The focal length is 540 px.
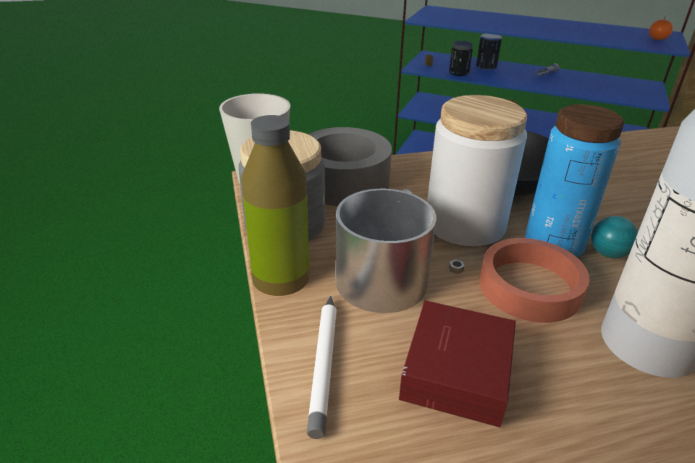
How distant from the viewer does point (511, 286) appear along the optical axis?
469 millimetres

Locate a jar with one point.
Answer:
(476, 168)

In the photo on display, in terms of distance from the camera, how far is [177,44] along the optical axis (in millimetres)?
3288

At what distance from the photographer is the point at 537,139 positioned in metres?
0.685

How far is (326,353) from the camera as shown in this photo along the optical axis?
418 mm

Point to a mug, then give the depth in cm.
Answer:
[380,262], 44.3 cm

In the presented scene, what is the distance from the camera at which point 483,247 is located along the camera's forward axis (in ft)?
1.829

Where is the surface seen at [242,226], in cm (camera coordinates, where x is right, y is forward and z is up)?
(-11.4, 58.2, 0.6)

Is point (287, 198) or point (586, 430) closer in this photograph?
point (586, 430)

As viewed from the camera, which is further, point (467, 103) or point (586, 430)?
point (467, 103)

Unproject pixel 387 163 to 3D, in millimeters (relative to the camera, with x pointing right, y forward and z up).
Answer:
(46, 621, 79)

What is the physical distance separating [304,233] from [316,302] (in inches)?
2.53

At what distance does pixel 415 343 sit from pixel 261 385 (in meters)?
0.855

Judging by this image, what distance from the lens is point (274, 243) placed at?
1.498 ft

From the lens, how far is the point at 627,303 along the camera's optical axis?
0.417 meters

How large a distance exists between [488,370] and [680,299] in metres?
0.144

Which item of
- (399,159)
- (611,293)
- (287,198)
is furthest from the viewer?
(399,159)

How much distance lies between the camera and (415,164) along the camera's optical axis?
0.705 m

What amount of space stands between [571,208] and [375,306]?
0.206 m
